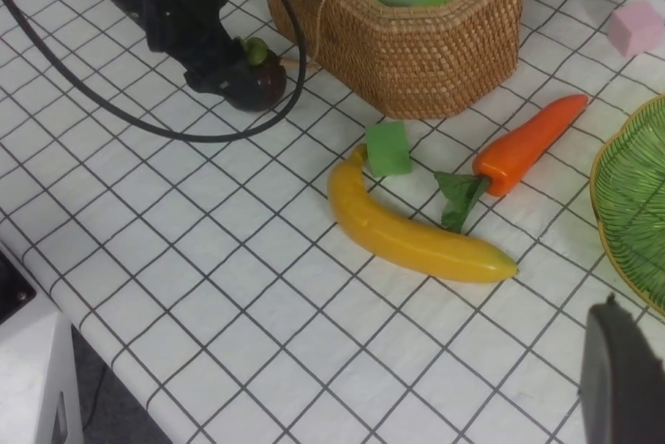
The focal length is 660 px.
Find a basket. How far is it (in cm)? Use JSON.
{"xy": [421, 58], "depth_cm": 55.6}
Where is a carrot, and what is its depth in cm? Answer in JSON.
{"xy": [508, 157], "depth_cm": 55.1}
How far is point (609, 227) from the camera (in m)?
0.524
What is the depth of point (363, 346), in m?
0.505
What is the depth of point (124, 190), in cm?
61.1
